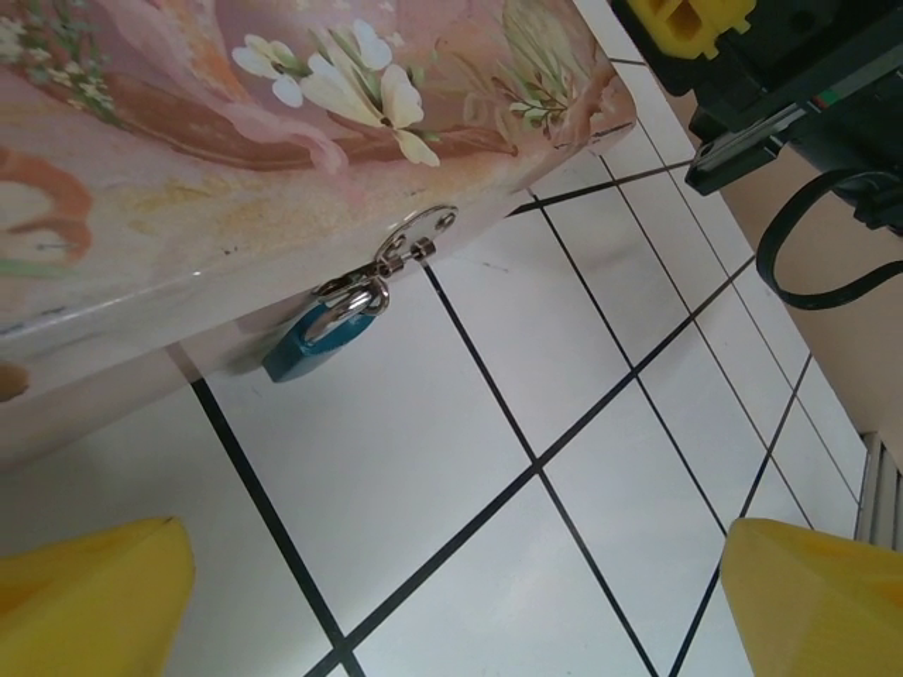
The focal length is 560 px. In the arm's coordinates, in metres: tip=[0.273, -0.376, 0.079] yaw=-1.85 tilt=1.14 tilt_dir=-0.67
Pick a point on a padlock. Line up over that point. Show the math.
Padlock: at (319, 340)
Where the gripper would land: (281, 585)
Gap right in the picture ~ -0.014 m (as if seen from straight overhead; perspective puts the point's pixel right of the landing spot)
Gap up in the picture ~ 0.050 m
Picture right, in the arm's axes = (cos(yaw), sin(yaw)) = (cos(-1.85), sin(-1.85)) = (-0.276, -0.961)
Picture up, in the arm's axes = (-sin(yaw), cos(yaw)) = (0.961, -0.276)
Move = gap right * picture right + gap up * picture up = -0.014 * (-0.276, -0.961) + 0.050 * (0.961, -0.276) = (0.052, 0.000) m
Goal = tip + move = (0.273, -0.376) + (0.052, 0.000) = (0.325, -0.376) m
Length of the move = sqrt(0.052**2 + 0.000**2) = 0.052 m
Already lined up (within 0.02 m)? 0.052 >= 0.02, so no
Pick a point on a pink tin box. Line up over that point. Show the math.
Pink tin box: at (284, 113)
Where the gripper would land: (281, 585)
Gap right in the picture ~ -0.048 m
Gap up in the picture ~ 0.054 m
Picture right, in the arm's axes = (cos(yaw), sin(yaw)) = (cos(-1.85), sin(-1.85)) = (-0.276, -0.961)
Picture up, in the arm's axes = (-sin(yaw), cos(yaw)) = (0.961, -0.276)
Move = gap right * picture right + gap up * picture up = -0.048 * (-0.276, -0.961) + 0.054 * (0.961, -0.276) = (0.065, 0.031) m
Goal = tip + move = (0.273, -0.376) + (0.065, 0.031) = (0.338, -0.345) m
Length of the move = sqrt(0.065**2 + 0.031**2) = 0.072 m
Already lined up (within 0.02 m)? 0.072 >= 0.02, so no
